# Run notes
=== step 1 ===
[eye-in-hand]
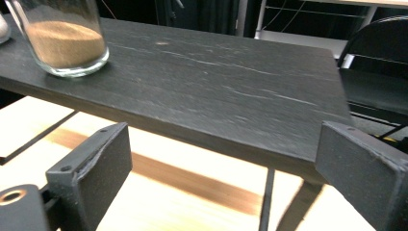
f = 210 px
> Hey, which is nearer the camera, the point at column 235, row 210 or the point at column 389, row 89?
the point at column 235, row 210
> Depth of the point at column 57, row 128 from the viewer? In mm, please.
~409 mm
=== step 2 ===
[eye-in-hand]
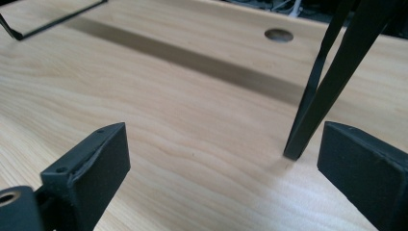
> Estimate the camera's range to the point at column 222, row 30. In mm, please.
~351 mm
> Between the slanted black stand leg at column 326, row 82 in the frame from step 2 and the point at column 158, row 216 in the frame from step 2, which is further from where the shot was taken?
the point at column 158, row 216 in the frame from step 2
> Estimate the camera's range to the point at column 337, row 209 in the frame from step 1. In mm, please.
~301 mm
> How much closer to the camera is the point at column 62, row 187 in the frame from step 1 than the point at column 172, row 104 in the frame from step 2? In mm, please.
182 mm
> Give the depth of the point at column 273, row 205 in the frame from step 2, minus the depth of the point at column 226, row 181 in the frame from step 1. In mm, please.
-161 mm
